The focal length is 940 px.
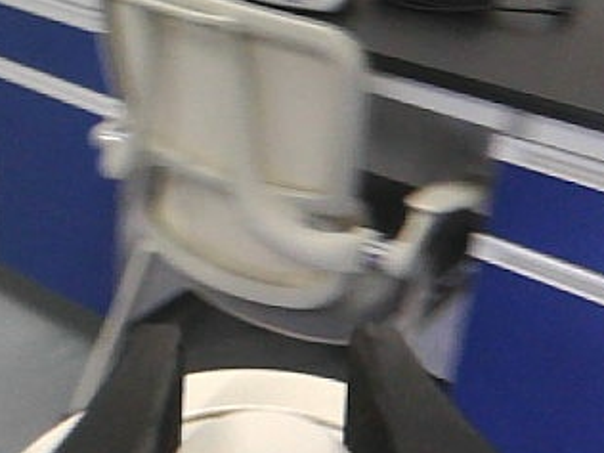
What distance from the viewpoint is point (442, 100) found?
3.962 feet

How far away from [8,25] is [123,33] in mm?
550

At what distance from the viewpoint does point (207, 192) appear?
1.28 m

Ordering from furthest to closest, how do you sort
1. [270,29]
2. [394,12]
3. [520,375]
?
[394,12] > [520,375] > [270,29]

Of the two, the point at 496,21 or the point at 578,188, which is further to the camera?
the point at 496,21

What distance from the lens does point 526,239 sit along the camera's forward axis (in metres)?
1.23

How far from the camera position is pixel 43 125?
1.72m

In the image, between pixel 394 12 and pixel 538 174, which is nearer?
pixel 538 174

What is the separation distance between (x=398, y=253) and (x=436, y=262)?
0.10m

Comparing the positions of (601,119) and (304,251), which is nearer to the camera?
(601,119)

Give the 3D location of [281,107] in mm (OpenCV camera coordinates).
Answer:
(-23, -141, 1113)

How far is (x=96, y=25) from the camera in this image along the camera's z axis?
1.54 metres

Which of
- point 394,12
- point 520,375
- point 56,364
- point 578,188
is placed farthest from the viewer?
point 56,364

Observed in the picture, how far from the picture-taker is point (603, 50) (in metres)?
1.30

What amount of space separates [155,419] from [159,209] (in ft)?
4.36

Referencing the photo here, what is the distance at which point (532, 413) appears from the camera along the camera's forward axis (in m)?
1.33

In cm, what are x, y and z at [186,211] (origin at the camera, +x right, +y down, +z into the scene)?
(-16.4, -2.2, 134.1)

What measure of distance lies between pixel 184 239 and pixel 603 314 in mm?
570

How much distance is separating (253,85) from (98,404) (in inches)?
40.74

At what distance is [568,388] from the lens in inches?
50.30

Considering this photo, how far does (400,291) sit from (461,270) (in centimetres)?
8.9

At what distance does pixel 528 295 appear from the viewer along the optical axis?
1.26 m

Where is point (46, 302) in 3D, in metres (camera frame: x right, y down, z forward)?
(-0.535, 0.160, 1.987)
